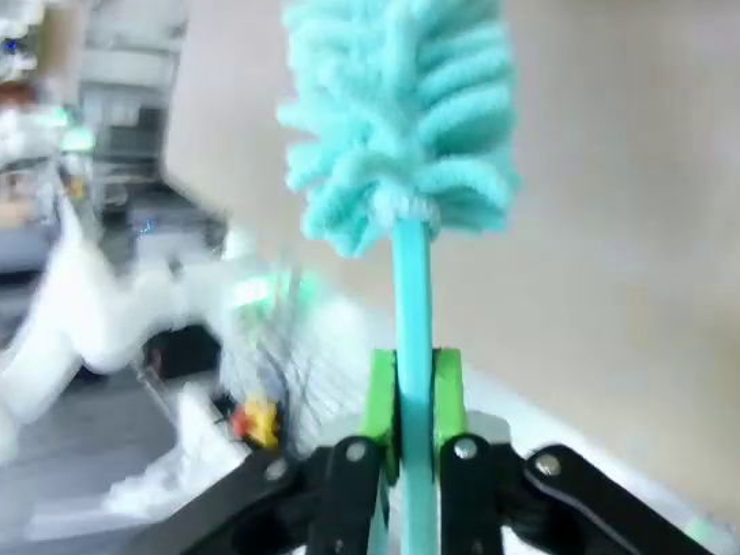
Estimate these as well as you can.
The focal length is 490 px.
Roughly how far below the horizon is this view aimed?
44°.
